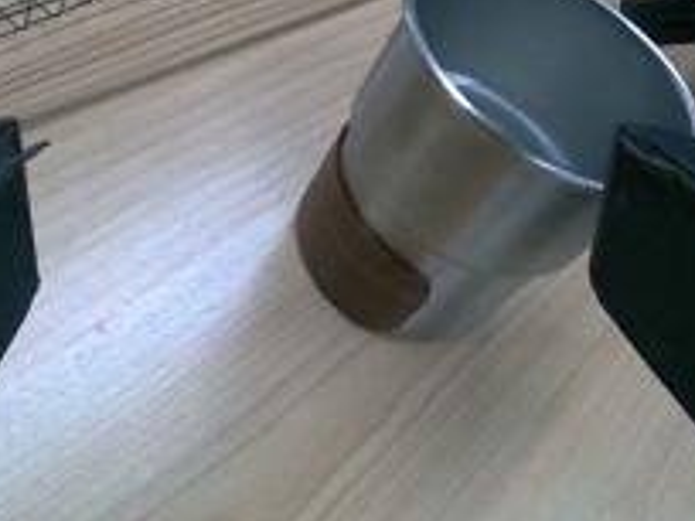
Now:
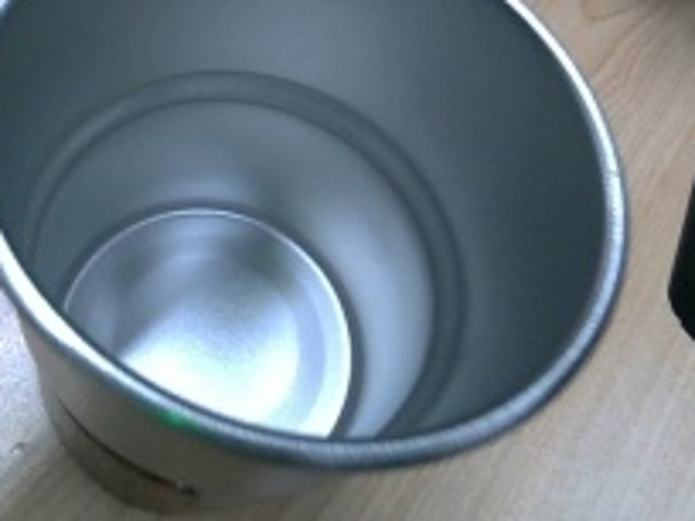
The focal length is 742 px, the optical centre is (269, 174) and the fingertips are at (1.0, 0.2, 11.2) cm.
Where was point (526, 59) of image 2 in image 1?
[647, 73]
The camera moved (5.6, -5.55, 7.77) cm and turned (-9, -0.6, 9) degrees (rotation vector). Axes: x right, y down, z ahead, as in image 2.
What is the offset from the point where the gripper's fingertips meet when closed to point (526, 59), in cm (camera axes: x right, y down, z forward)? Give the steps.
In image 1: (647, 73)
Lens distortion: small
Corrected for the turn = (647, 73) rotated by (9, 0.6, -9) degrees = (642, -112)
Parallax in y = -112 - 59 = -171 px
Pixels from centre = -112 - 174 = -286 px
Depth = (focal length * move down - pixels from centre * move ahead) / parallax = (742 * (-5.55) - (-286) * 7.77) / (-171) = (-4118.1 - (-2222.22)) / (-171) = -1895.88 / (-171) = 11.1 cm
Right of the camera = (x - centre x) * depth / focal length = (526 - 269) * 11.1 / 742 = 3.8 cm
Down from the camera = (y - centre y) * depth / focal length = (59 - 174) * 11.1 / 742 = -1.7 cm
From the fingertips = (right, down, depth) - fingertips = (3.8, -1.7, 11.1) - (1.0, 0.2, 11.2) = (2.8, -1.9, -0.1) cm
Between the fingers? no
